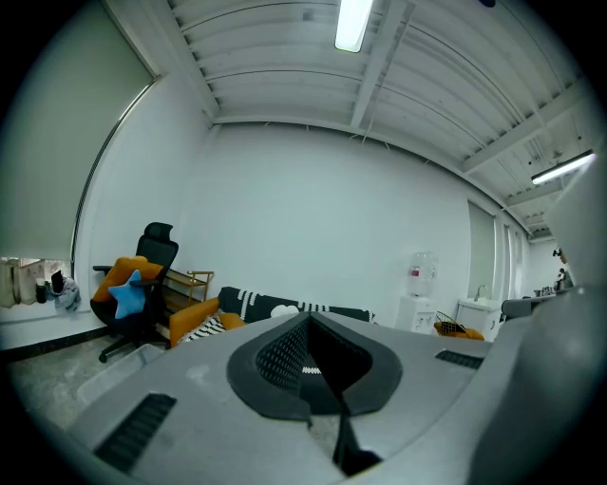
Camera-to-spot at pixel <288, 219> range?
Approx. 1.44 meters

What is the depth value of the spot at pixel <328, 278>?
Approx. 1.37 meters

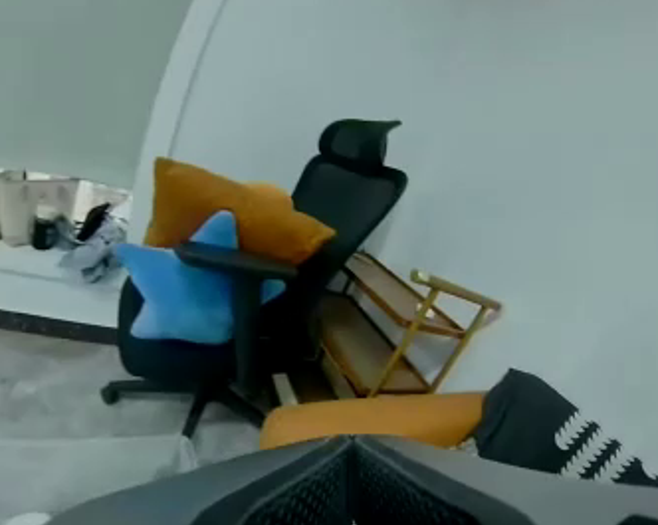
Camera-to-spot at pixel <377, 504> range?
Approx. 0.08 meters

What is the depth value of the spot at pixel <324, 111>?
Approx. 1.08 meters

